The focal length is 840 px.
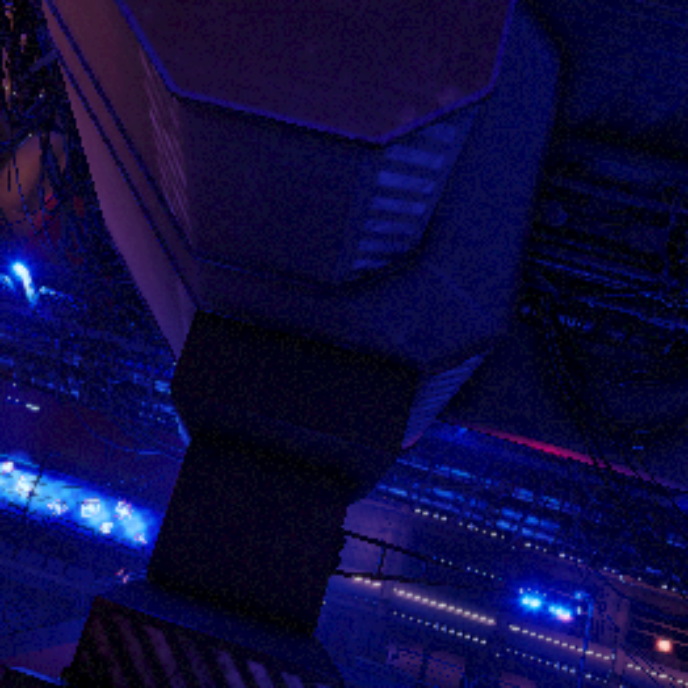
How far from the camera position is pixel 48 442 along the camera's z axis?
46.5 metres

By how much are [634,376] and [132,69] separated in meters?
10.7

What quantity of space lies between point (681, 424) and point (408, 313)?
728 cm

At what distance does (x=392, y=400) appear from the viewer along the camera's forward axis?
10.6 m

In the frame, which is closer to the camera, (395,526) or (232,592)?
(232,592)

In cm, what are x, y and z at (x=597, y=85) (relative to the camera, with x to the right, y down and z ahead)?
(363, -385, 1312)

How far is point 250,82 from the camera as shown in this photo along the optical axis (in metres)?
6.68

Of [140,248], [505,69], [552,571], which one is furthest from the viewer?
[552,571]

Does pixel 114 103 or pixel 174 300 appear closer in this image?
pixel 114 103

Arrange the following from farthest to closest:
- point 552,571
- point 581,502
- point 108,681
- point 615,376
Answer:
point 552,571 → point 581,502 → point 615,376 → point 108,681

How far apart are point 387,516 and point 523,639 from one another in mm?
7681

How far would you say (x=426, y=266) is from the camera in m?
9.78

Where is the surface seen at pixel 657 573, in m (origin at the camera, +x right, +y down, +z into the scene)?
(10.21, 7.70, 30.39)

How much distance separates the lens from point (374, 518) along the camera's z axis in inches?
1590

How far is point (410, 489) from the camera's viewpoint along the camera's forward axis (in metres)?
30.0

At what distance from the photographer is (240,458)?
10631mm

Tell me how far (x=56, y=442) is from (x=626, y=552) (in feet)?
101

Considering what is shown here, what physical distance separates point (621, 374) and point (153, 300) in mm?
8326

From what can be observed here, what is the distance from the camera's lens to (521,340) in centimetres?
1537

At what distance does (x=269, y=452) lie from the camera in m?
10.7

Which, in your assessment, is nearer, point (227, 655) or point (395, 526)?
point (227, 655)

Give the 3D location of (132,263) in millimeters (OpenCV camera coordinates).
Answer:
(-4132, -1545, 15678)

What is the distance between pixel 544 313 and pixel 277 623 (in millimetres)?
7206
